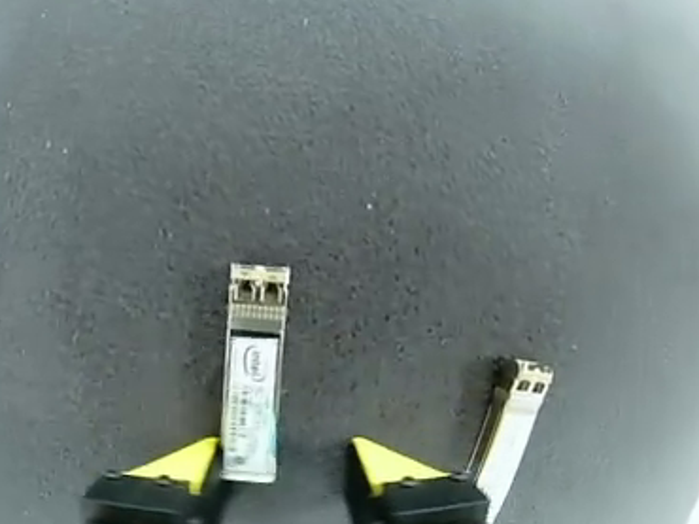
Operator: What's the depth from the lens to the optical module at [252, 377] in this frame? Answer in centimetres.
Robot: Around 9.0 cm.
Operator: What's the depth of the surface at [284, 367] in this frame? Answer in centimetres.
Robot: Around 9.9 cm.
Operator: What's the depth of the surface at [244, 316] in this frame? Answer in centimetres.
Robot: Around 9.1 cm.
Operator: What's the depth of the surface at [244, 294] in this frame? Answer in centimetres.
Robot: Around 9.2 cm.
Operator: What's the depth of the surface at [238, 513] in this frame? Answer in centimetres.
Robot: Around 9.4 cm.
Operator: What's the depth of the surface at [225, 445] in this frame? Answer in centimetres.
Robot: Around 8.9 cm.
